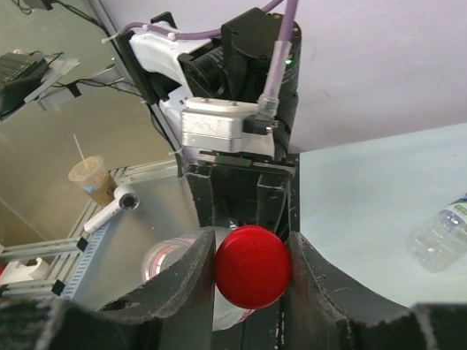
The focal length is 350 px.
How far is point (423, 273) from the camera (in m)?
0.553
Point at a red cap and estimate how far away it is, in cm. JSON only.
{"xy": [251, 266], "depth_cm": 12.9}
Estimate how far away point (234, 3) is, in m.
0.694
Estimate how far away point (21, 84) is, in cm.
60.5
